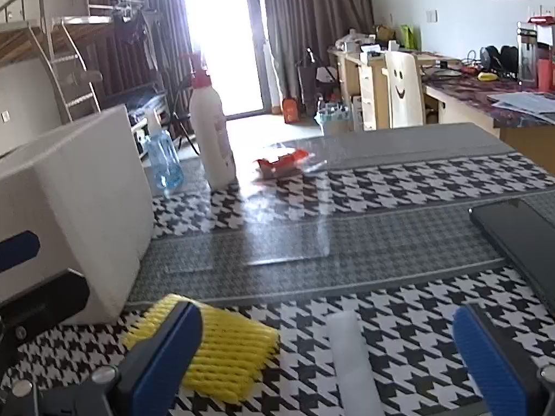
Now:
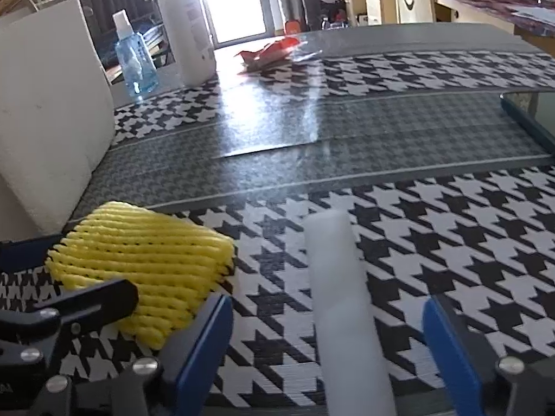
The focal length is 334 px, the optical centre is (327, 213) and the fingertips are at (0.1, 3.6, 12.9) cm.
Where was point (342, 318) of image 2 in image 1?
[354, 379]
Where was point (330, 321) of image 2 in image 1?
[347, 381]
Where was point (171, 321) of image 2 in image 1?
[240, 384]
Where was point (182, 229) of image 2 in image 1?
[237, 321]
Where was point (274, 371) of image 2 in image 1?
[313, 412]
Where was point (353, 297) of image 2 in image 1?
[360, 367]
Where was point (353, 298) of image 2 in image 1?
[360, 367]
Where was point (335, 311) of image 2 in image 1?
[350, 375]
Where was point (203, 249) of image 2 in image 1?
[257, 336]
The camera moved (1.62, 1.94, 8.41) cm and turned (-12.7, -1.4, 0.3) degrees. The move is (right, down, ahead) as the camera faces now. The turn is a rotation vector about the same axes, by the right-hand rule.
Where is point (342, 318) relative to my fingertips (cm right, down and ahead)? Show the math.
Match in image 1: (354, 379)
Lens distortion: too large to triangulate
Depth by eye ≈ 11.9 cm
Right of the camera ≈ 0.5 cm
Down from the camera ≈ 3.9 cm
From the fingertips = (right, down, depth) - fingertips = (0.5, 3.9, 11.9) - (0.1, 3.6, 12.9) = (0.4, 0.3, -1.0) cm
Between the fingers? yes
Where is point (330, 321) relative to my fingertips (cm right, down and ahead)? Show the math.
Match in image 1: (347, 381)
Lens distortion: too large to triangulate
Depth by eye ≈ 12.0 cm
Right of the camera = (x - centre x) · depth / focal length = (330 - 327) · 12.0 / 334 = 0.1 cm
Down from the camera = (y - centre y) · depth / focal length = (321 - 213) · 12.0 / 334 = 3.9 cm
From the fingertips = (right, down, depth) - fingertips = (0.1, 3.9, 12.0) - (0.1, 3.6, 12.9) = (0.0, 0.3, -0.9) cm
Between the fingers? yes
